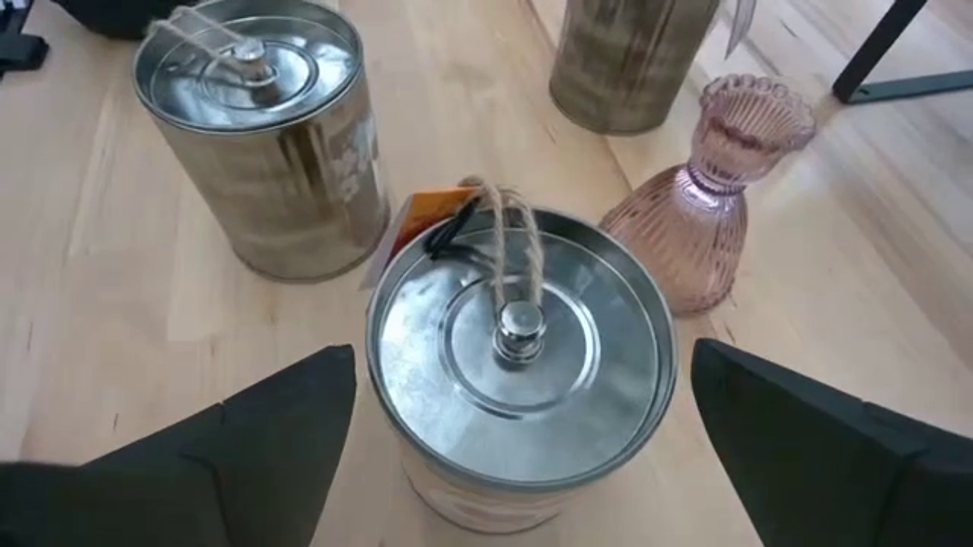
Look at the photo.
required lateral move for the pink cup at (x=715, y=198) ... Right
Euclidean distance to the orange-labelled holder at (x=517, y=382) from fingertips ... 1 cm
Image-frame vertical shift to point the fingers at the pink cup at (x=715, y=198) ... Up
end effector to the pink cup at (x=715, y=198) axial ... 10 cm
